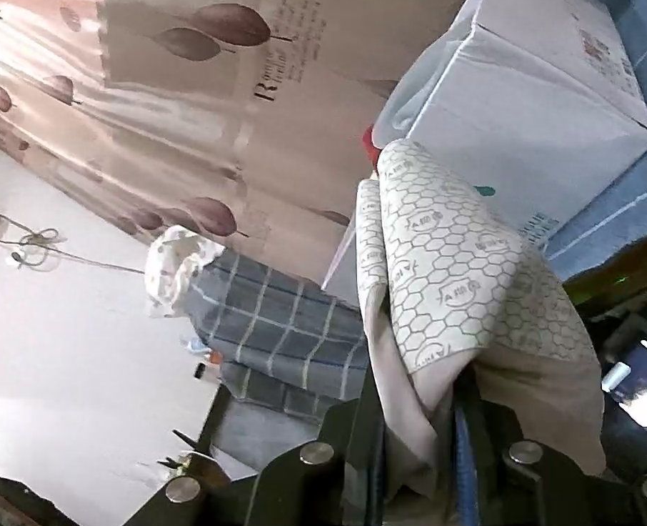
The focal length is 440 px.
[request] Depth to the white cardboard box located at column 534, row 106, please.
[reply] 0.189 metres
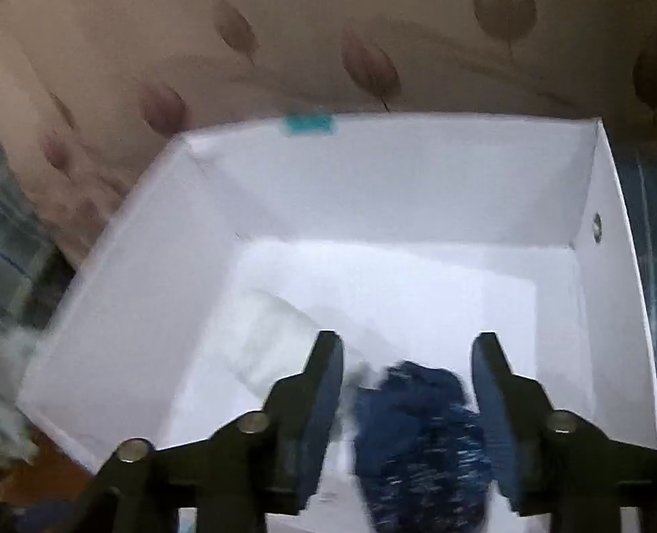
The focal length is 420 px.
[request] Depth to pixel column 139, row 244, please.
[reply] 0.264 metres
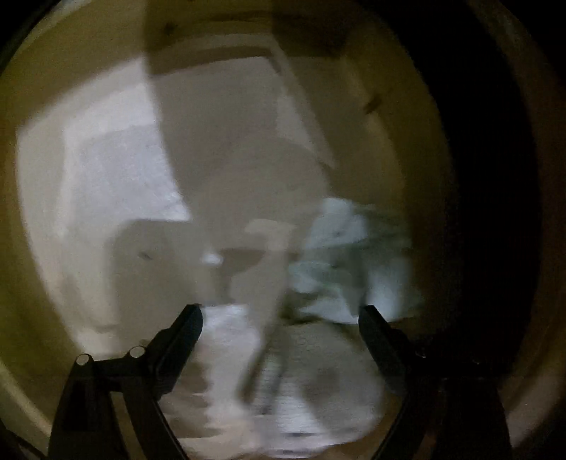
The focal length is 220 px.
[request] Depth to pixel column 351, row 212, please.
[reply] 0.127 metres
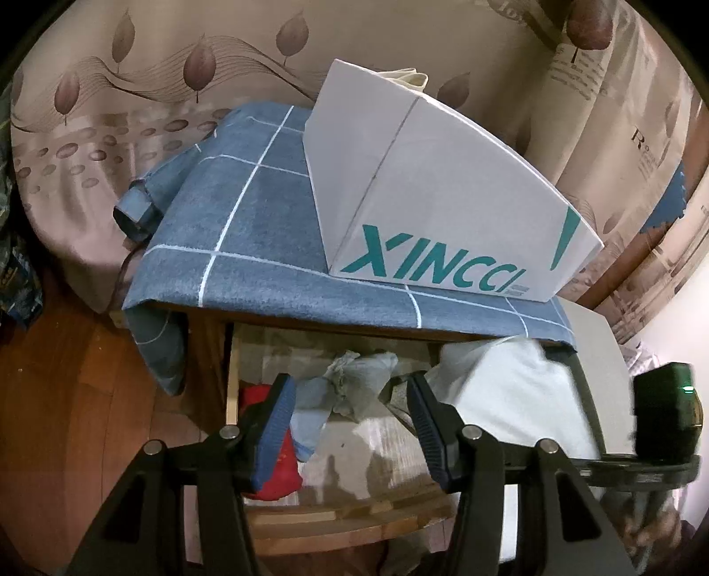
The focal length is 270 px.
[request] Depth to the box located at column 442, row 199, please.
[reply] 0.127 metres
